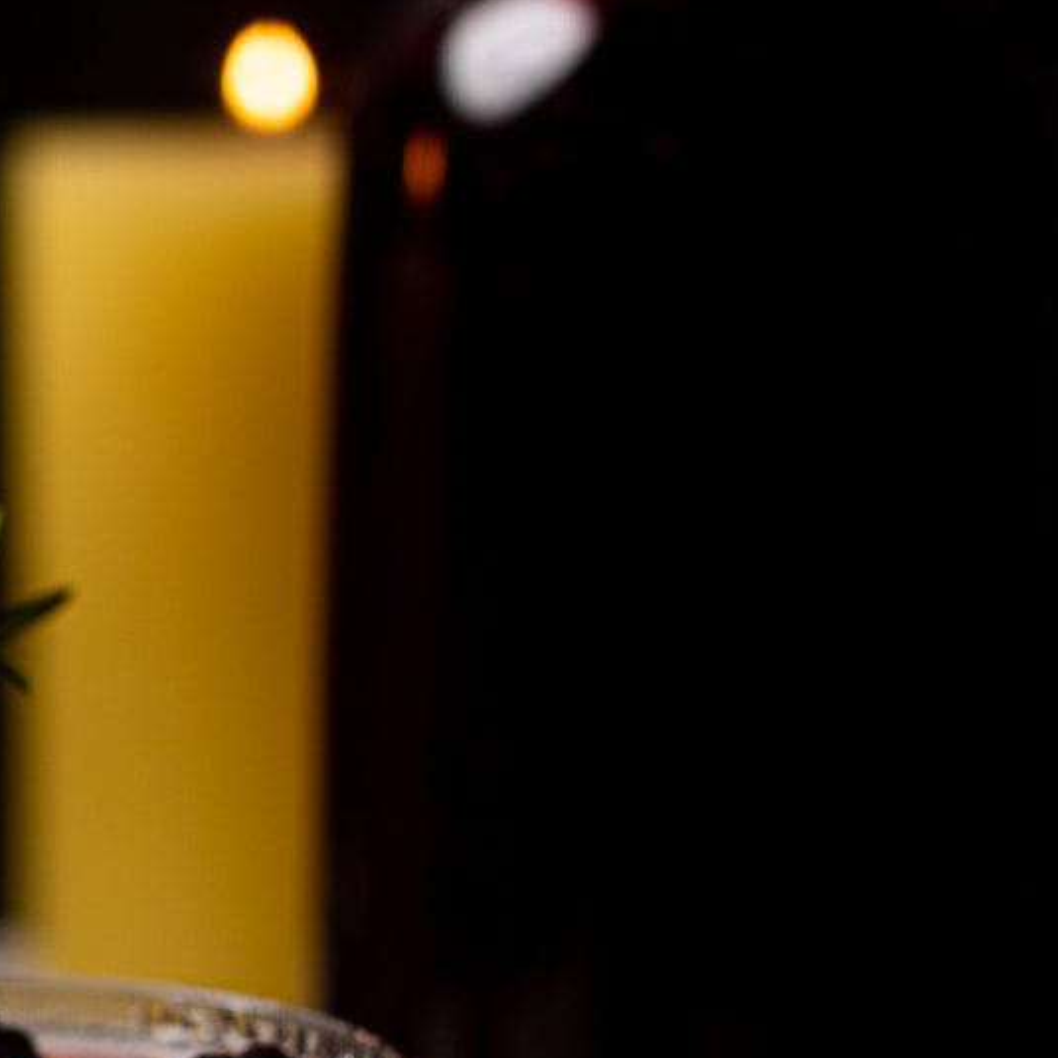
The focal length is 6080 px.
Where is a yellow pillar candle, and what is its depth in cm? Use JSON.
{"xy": [171, 534], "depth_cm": 80.3}
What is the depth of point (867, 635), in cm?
64.6
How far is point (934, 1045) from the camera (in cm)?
65.4
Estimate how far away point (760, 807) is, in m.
0.65
